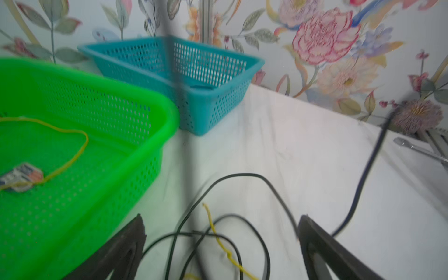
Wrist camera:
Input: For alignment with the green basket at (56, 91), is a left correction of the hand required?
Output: Yep.
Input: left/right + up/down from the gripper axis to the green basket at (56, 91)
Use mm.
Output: Shift 285 mm left and 30 mm up.
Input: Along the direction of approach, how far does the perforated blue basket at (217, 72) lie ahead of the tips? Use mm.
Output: 424 mm.
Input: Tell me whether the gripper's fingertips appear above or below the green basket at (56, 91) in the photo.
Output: The gripper's fingertips appear below the green basket at (56, 91) in the photo.
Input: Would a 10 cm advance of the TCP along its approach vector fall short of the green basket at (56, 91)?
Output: Yep.
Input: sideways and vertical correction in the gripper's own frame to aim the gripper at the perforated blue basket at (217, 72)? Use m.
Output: Move 0.014 m left and 0.037 m up.
